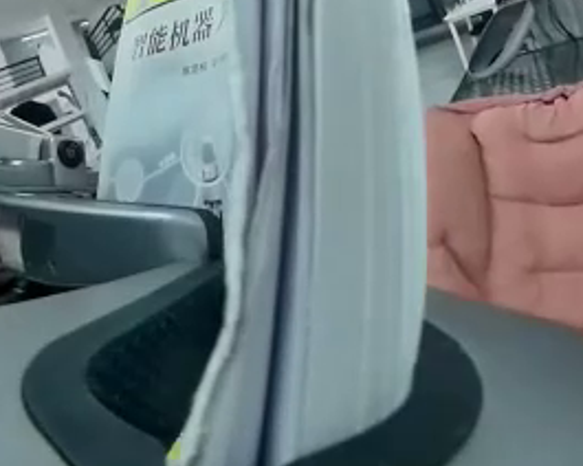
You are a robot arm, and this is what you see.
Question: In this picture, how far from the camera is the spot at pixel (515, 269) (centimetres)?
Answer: 69.6 cm.

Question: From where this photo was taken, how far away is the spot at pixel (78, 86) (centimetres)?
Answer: 292.2 cm.

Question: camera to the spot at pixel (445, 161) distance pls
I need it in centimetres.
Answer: 71.0 cm.

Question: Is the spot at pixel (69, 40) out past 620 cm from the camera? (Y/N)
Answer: N.

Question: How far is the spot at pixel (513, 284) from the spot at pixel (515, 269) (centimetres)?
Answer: 3.3 cm.

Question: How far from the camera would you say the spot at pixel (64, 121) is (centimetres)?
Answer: 271.9 cm.

